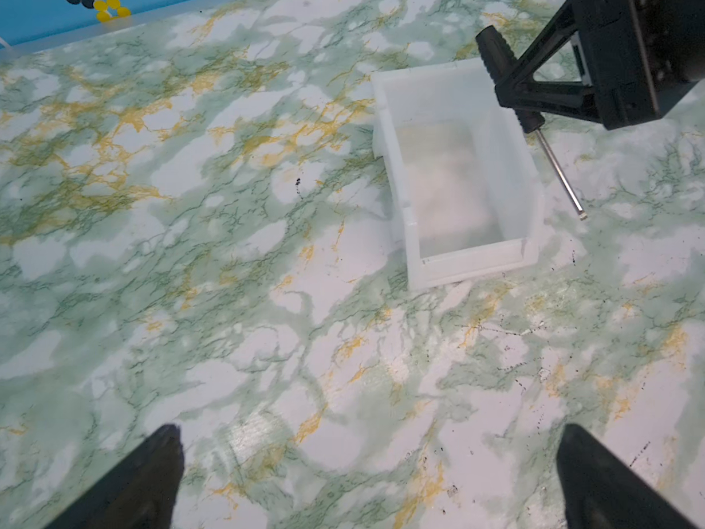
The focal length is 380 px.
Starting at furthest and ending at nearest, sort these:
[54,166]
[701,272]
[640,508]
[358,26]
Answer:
[358,26]
[54,166]
[701,272]
[640,508]

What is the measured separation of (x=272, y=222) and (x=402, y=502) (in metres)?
0.254

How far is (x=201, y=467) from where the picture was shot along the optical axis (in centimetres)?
33.2

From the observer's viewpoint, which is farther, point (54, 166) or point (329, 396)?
point (54, 166)

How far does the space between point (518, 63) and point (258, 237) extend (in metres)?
0.262

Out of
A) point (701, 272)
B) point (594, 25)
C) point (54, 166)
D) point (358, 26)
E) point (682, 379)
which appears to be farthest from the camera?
point (358, 26)

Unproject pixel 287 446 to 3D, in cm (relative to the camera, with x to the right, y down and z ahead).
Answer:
(-5.2, 13.8, 33.5)

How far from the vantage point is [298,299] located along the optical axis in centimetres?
36.4

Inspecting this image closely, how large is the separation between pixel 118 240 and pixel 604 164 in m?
0.504

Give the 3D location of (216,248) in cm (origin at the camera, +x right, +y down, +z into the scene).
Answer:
(-13.0, -1.7, 37.6)

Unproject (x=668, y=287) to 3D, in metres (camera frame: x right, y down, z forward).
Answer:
(0.307, 0.020, 0.367)

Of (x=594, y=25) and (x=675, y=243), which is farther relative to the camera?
(x=675, y=243)

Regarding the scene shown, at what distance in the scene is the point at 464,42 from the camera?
0.440m

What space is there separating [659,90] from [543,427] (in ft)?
0.875

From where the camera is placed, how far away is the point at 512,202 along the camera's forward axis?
0.345 metres

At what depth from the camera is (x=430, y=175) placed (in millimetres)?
394

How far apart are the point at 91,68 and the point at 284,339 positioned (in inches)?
14.21

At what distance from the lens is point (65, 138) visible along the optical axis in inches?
15.84

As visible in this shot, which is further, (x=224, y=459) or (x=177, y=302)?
(x=177, y=302)

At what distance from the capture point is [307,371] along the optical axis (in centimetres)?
34.9

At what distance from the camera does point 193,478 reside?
0.330 m

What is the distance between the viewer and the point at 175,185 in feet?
1.283

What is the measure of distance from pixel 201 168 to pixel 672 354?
0.482m
